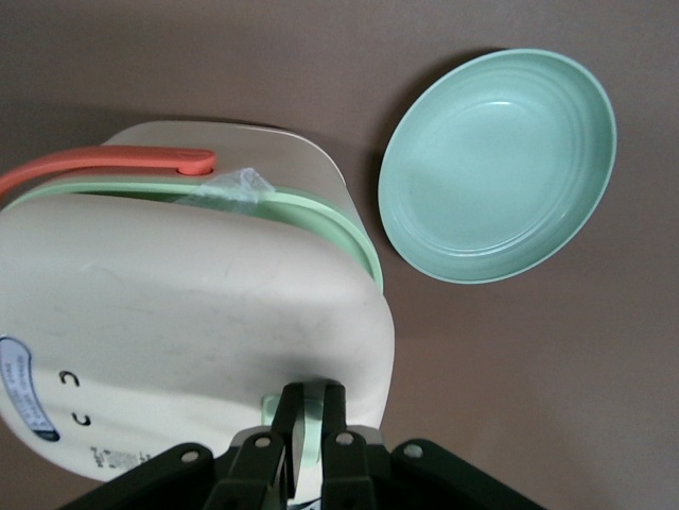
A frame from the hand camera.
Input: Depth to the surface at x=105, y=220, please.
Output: About 14.4 cm.
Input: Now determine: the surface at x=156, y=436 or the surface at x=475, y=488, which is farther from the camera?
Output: The surface at x=156, y=436.
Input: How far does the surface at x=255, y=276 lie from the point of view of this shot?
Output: About 13.8 cm.
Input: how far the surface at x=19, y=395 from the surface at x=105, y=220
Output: About 9.0 cm.
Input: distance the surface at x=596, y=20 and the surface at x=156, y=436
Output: About 39.2 cm.
